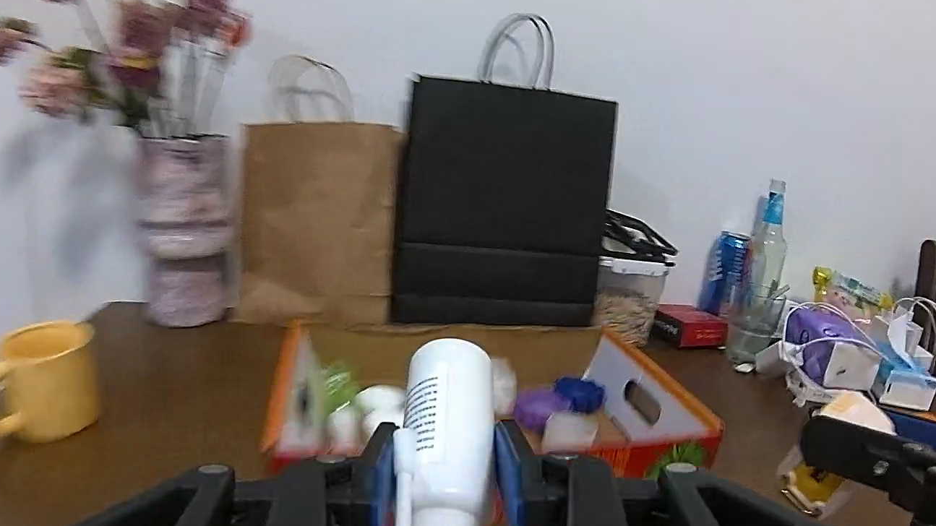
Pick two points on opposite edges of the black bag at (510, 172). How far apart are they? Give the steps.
Actual span: about 25.3 cm
Edges: (400, 162), (608, 181)
Apparent span = sqrt((608 - 400)^2 + (181 - 162)^2) = 209 px
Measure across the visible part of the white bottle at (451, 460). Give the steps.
Actual span: about 2.0 cm
Edges: (414, 460), (491, 460)
Apparent span = 491 - 414 = 77 px
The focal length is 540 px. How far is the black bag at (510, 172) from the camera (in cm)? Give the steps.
Depth = focal length * actual span / apparent span = 540 * 25.3 / 209 = 65.4 cm
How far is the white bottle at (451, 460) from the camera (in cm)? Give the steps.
Depth = focal length * actual span / apparent span = 540 * 2.0 / 77 = 14.0 cm
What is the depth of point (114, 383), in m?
0.476
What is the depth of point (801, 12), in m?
0.677
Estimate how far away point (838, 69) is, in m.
0.712
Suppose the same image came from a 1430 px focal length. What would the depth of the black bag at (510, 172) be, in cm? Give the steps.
Depth = focal length * actual span / apparent span = 1430 * 25.3 / 209 = 173.1 cm
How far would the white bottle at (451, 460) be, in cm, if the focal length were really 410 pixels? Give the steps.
Depth = focal length * actual span / apparent span = 410 * 2.0 / 77 = 10.6 cm
